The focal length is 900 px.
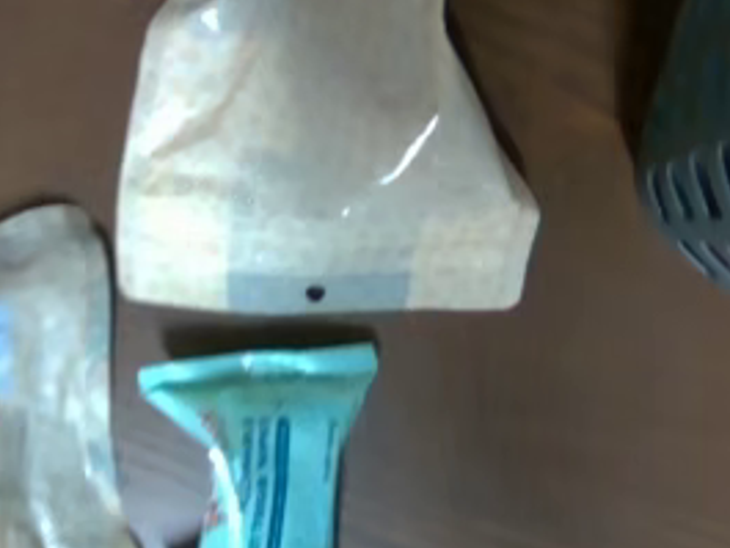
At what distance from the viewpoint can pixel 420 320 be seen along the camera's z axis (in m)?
0.356

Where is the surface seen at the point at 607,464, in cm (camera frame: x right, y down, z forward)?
(9.5, 7.5, 36.3)

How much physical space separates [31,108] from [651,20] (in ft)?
0.803

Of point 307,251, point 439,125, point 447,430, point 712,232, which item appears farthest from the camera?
point 447,430

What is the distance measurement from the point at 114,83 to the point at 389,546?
21.3cm

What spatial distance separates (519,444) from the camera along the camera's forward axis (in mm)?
360

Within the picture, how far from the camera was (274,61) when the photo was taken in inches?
12.63

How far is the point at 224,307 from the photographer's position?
13.44 inches

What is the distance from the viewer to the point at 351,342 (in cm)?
35.3

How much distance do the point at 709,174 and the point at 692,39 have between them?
0.182 feet

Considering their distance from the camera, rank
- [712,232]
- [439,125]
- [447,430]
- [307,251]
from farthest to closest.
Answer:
1. [447,430]
2. [307,251]
3. [439,125]
4. [712,232]

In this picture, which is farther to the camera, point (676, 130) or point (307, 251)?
point (307, 251)

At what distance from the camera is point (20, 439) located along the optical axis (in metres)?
0.317

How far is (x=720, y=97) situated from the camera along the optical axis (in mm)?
256

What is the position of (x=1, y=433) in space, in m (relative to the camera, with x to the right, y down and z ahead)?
(-0.131, 0.058, 0.309)

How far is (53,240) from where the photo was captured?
0.327 meters

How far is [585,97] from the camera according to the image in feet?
1.188

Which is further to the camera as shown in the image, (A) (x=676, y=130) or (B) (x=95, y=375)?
(B) (x=95, y=375)

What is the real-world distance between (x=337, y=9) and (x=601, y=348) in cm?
16.6

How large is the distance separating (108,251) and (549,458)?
0.630ft

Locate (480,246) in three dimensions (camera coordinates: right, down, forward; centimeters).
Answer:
(4.1, -1.0, 33.4)

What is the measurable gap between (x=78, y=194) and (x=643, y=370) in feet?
0.764

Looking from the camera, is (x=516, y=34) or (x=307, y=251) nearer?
(x=307, y=251)
